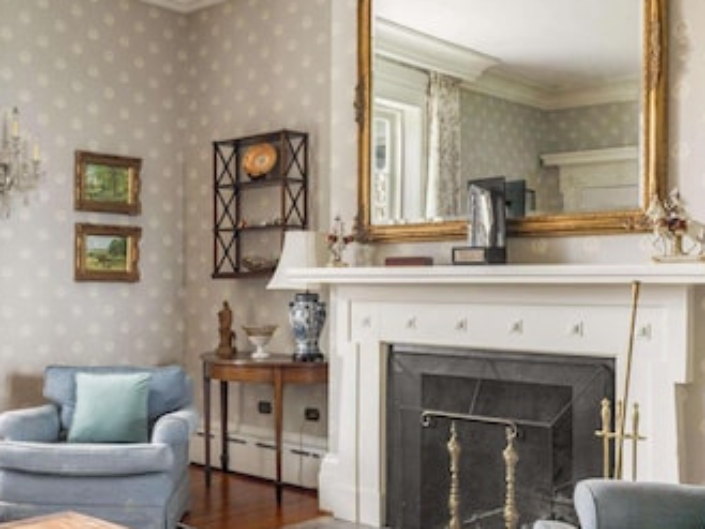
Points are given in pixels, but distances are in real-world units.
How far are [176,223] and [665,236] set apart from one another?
135 inches

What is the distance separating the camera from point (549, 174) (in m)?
4.00

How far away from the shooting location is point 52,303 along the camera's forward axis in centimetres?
521

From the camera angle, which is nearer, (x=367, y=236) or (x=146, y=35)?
(x=367, y=236)

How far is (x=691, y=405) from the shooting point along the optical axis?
351cm

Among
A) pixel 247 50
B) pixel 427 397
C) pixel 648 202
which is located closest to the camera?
pixel 648 202

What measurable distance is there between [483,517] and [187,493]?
1.45 m

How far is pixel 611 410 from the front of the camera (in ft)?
12.1

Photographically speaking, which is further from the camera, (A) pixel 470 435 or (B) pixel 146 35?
(B) pixel 146 35

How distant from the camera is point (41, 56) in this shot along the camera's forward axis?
17.1 ft

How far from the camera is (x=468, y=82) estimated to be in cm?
427

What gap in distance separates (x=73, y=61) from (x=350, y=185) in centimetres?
204

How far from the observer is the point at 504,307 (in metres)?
4.02

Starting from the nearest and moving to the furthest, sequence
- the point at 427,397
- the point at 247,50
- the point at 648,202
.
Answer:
the point at 648,202
the point at 427,397
the point at 247,50

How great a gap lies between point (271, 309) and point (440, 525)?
6.02ft

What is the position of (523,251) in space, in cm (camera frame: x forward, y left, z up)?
(409, -78, 6)

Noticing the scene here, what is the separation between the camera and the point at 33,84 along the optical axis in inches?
203

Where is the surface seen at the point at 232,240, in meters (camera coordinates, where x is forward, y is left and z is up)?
(5.64, 0.78, 0.15)

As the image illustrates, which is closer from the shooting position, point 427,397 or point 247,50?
point 427,397

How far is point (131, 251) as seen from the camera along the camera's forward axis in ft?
18.5

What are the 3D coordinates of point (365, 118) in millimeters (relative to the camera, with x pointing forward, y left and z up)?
(4575, -60, 749)

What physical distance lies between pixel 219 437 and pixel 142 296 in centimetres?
107

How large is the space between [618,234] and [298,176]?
6.98ft
